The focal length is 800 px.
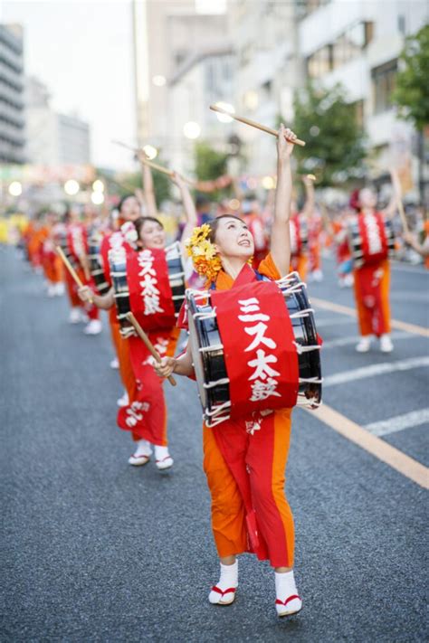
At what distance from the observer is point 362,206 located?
9.49 metres

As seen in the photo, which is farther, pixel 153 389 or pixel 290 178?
pixel 153 389

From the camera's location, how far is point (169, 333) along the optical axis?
19.0ft

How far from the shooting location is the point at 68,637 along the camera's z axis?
3.41 metres

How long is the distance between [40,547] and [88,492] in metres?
0.93

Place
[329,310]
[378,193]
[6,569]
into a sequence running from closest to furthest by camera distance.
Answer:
[6,569] → [329,310] → [378,193]

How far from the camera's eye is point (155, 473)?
566 centimetres

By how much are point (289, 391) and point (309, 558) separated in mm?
1167

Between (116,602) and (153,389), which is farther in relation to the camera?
(153,389)

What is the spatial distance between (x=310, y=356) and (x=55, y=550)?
6.30ft

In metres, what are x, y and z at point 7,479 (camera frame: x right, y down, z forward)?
(-1.46, 1.12, 5.62)

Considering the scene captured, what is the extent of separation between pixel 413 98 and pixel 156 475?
16400mm

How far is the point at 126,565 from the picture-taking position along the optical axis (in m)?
4.11

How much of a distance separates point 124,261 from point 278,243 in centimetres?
177

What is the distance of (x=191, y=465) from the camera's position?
227 inches

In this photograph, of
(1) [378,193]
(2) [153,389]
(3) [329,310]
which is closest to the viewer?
(2) [153,389]

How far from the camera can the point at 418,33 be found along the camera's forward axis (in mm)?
19969

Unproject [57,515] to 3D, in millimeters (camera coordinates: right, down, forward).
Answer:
(-964, 1189, 4891)

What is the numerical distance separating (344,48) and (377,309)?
32.2 metres

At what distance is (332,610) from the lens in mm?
3527

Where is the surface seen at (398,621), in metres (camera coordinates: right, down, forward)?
(0.78, 1.28, 3.38)

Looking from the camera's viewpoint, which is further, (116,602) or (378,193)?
(378,193)

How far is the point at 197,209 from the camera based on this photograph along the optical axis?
10273 millimetres
